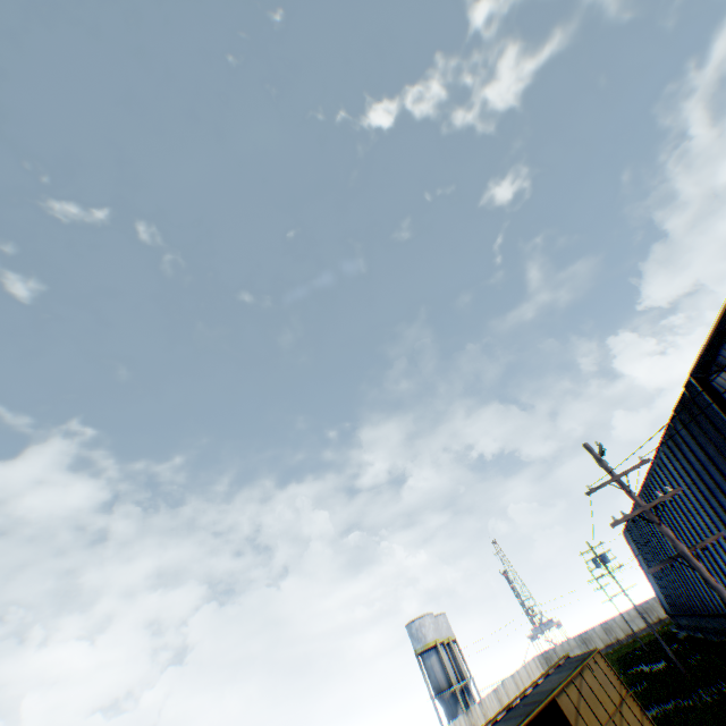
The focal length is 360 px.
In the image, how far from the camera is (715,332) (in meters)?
18.4

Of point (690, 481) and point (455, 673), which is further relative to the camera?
point (455, 673)

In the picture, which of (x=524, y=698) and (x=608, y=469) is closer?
(x=608, y=469)

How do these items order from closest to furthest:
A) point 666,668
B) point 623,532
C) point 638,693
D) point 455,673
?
point 638,693
point 666,668
point 455,673
point 623,532

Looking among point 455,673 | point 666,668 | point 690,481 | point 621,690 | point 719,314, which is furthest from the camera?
point 455,673

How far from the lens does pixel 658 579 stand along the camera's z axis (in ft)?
139

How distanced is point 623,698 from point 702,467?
40.6 feet

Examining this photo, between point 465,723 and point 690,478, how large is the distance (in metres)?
22.9

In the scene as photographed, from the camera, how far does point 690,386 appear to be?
17953mm

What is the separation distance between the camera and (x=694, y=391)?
17766 millimetres

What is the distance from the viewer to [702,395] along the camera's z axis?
16984 mm

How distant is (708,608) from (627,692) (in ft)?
72.8

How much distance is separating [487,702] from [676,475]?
83.2ft

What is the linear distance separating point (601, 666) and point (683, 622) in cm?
3780

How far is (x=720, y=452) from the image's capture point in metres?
17.8

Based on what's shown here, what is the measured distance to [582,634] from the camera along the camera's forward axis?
202 feet

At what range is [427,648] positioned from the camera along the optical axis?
4553cm

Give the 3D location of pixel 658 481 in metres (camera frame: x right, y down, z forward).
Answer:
(23.00, 9.23, 28.25)

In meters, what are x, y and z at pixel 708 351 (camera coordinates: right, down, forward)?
(17.23, -0.59, 18.11)

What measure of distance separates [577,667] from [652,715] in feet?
39.6

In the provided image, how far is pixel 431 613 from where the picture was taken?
1911 inches

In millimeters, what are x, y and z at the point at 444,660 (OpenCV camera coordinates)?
(9936, 36478, 44469)

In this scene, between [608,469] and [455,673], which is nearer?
[608,469]
